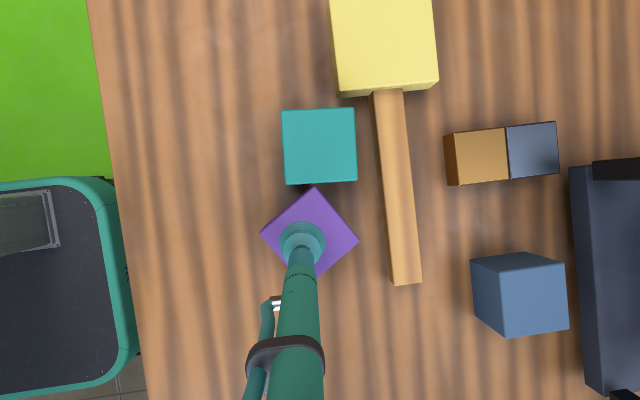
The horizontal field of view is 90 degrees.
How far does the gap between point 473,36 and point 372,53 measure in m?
0.115

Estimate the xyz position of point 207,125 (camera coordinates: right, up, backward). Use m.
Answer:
(-0.105, 0.070, -0.301)

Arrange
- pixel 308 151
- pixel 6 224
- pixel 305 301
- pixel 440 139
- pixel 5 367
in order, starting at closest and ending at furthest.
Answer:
1. pixel 305 301
2. pixel 308 151
3. pixel 440 139
4. pixel 6 224
5. pixel 5 367

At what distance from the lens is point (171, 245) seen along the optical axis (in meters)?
0.304

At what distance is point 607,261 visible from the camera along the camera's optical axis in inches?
11.66

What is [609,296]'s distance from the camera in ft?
0.977

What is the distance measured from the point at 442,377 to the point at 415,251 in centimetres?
14.2

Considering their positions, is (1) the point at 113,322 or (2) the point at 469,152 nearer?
(2) the point at 469,152

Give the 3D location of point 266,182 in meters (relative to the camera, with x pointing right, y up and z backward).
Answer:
(-0.051, 0.017, -0.307)

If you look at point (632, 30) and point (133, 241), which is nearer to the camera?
point (133, 241)

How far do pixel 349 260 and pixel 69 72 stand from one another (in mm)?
1168

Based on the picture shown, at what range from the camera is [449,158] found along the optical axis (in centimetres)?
30.5

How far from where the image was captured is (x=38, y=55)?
3.289ft

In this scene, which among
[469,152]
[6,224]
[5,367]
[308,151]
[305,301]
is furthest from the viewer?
[5,367]

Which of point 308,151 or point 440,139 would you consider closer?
point 308,151

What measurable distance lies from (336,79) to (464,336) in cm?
28.3

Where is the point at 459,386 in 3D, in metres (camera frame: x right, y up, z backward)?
(0.143, -0.191, -0.329)

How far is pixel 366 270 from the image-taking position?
1.041 feet

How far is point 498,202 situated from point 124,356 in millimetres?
931

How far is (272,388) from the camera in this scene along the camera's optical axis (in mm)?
96

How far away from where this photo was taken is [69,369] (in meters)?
0.810

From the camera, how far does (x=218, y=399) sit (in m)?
0.314

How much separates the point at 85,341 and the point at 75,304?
98mm
